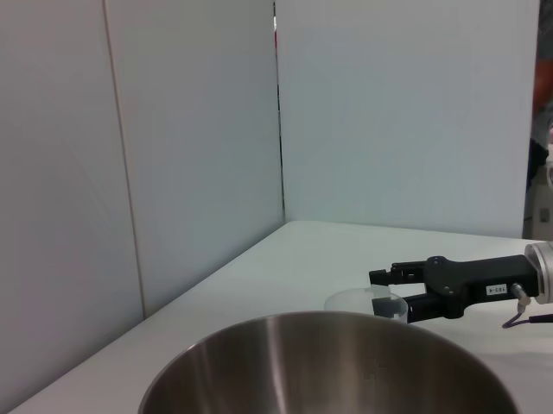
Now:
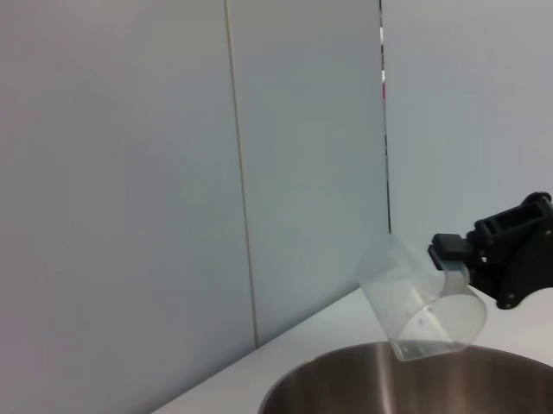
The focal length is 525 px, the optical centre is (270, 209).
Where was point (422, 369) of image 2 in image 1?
[314, 339]
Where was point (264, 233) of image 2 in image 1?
[148, 196]
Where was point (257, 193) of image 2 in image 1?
[138, 152]
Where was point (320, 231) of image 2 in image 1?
[210, 190]
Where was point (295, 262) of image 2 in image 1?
[183, 225]
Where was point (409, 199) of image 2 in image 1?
[300, 153]
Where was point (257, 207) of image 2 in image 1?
[139, 168]
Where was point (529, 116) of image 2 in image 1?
[414, 68]
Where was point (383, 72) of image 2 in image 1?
[272, 18]
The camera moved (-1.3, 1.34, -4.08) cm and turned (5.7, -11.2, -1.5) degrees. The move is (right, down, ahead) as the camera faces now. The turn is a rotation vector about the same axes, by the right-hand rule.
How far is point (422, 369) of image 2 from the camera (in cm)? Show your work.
In image 1: (314, 339)
Lens distortion: small
With the camera's turn undone = (314, 339) rotated by (-5.7, 11.2, 1.5) degrees = (419, 405)
Shift in y = 405 - 369 = 36 px
Pixels from centre = 405 - 209 = 196 px
Depth = (focal length × move down - pixels from centre × move ahead) / shift = (525 × 1.34 - 196 × (-4.08)) / 36 = (703.5 - (-799.68)) / 36 = 1503.18 / 36 = 41.8 cm
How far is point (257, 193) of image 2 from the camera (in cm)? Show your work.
In image 1: (138, 152)
Lens distortion: small
With the camera's turn undone = (138, 152) rotated by (-5.7, 11.2, 1.5) degrees = (245, 203)
Shift in x = 245 - 257 = -12 px
Pixels from centre = 245 - 270 = -25 px
Depth = (focal length × move right - pixels from centre × move ahead) / shift = (525 × (-1.3) - (-25) × (-4.08)) / (-12) = (-682.5 - 102) / (-12) = -784.5 / (-12) = 65.4 cm
